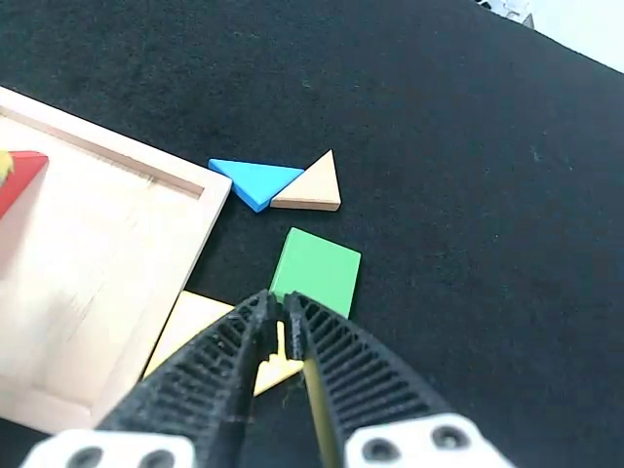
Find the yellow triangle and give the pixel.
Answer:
[195,327]

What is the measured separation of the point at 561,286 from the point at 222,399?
210mm

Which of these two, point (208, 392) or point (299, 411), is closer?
point (208, 392)

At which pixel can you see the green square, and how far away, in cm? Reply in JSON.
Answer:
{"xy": [317, 272], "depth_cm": 18.8}

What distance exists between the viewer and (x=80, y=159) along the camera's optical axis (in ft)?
0.63

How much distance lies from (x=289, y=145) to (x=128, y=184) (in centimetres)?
8.0

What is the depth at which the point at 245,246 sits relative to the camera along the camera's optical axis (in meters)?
0.20

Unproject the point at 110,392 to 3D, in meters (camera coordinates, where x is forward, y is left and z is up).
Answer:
(0.155, 0.068, -0.058)

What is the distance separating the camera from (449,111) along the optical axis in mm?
274

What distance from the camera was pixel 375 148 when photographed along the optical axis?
244mm

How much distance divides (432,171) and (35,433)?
0.21m

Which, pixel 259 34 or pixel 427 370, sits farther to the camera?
pixel 259 34

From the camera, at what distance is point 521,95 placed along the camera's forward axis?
0.994ft

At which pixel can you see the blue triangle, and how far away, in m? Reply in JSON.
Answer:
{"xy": [255, 178], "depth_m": 0.204}

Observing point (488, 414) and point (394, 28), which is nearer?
point (488, 414)

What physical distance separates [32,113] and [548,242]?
0.27m

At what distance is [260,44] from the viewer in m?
0.26

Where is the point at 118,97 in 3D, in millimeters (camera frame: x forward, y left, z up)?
(214, 90, 62)

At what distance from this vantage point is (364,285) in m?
0.20

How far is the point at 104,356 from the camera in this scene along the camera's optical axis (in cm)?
16.0
